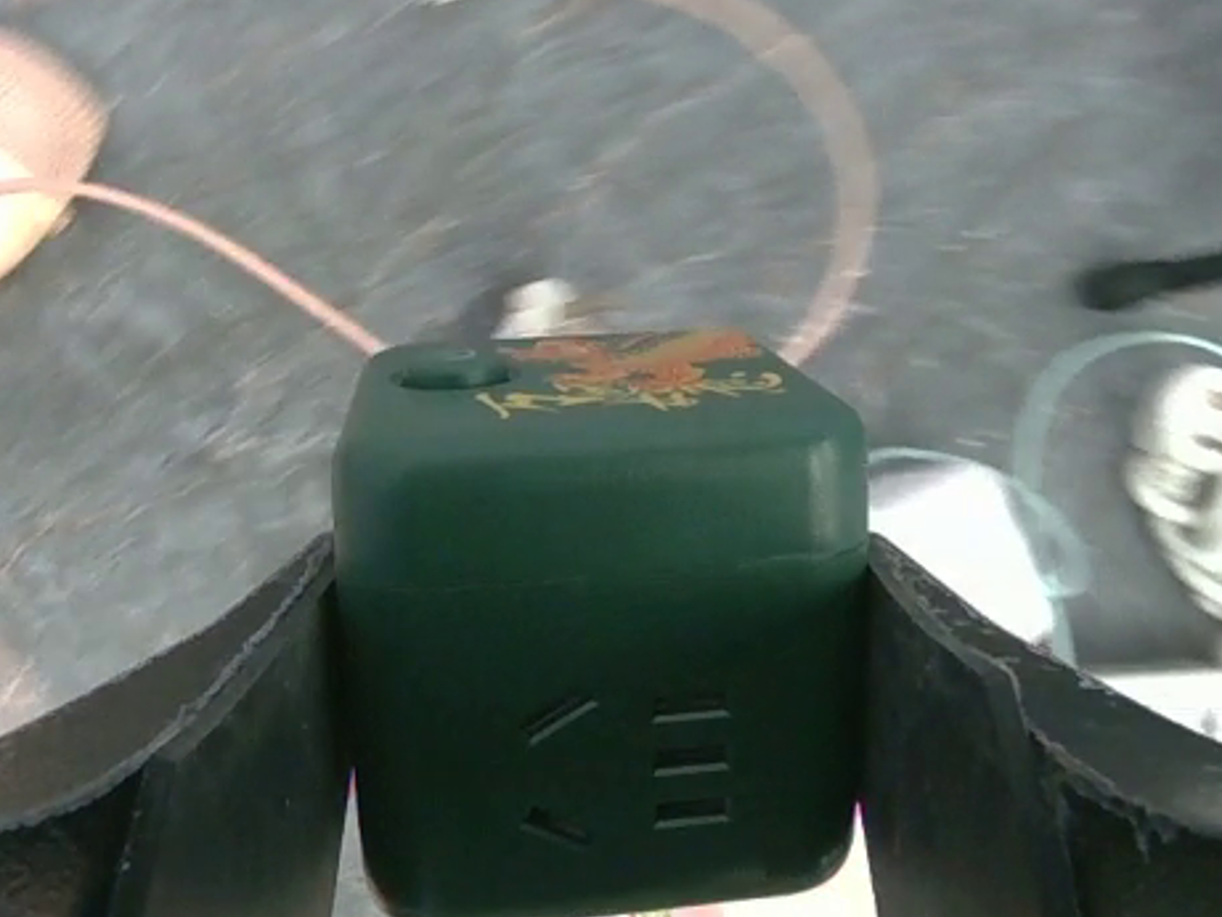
7 centimetres of clearance, enough for the dark green plug? Reply YES or NO.
=> YES
Could you estimate how far the dark green plug is from the camera (cm)? Round it. Tell me briefly.
=> About 11 centimetres from the camera.
